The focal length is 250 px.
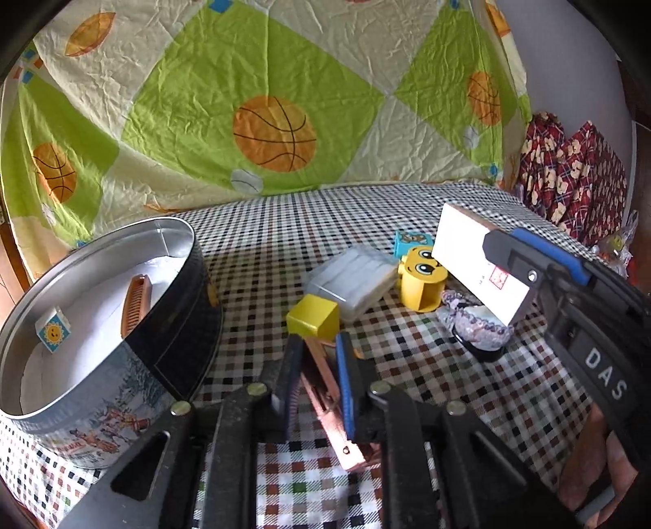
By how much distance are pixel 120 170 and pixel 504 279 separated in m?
0.60

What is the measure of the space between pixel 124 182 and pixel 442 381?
59.0 cm

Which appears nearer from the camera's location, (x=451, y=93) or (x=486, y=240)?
(x=486, y=240)

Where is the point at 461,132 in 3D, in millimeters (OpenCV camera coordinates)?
(354, -362, 463)

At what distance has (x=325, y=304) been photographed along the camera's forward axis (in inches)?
6.49

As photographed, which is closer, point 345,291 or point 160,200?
point 345,291

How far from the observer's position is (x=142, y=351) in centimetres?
9.6

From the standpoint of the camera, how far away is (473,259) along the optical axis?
126 mm

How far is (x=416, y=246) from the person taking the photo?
225mm

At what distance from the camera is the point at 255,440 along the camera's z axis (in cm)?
6.0

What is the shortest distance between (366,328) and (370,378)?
98mm

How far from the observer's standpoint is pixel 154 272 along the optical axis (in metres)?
0.25

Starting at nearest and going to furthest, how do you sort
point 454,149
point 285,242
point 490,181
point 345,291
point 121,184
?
point 345,291, point 285,242, point 121,184, point 454,149, point 490,181

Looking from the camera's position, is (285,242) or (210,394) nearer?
(210,394)

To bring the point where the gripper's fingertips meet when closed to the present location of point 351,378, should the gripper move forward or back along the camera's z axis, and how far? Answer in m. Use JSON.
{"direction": "back", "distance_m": 0.048}

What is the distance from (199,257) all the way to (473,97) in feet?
2.29

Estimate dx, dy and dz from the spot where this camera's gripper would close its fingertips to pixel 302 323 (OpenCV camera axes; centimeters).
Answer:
(-0.9, -0.7, 2.3)

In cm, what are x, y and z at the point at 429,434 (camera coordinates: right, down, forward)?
(3.6, 5.1, 6.3)

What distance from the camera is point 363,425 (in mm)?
66

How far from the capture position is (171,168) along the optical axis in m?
0.39

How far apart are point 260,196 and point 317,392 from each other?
45.9 cm

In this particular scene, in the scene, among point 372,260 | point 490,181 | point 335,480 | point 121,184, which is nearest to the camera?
point 335,480

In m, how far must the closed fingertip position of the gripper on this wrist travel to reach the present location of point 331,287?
0.07

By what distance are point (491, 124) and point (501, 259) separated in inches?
25.18

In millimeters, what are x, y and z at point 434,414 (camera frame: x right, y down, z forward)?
(38, 45, 67)

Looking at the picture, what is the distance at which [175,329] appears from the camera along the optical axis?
12.2cm

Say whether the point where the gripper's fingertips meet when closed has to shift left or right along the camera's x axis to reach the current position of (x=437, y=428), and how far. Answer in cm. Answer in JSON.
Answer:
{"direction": "right", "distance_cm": 3.9}
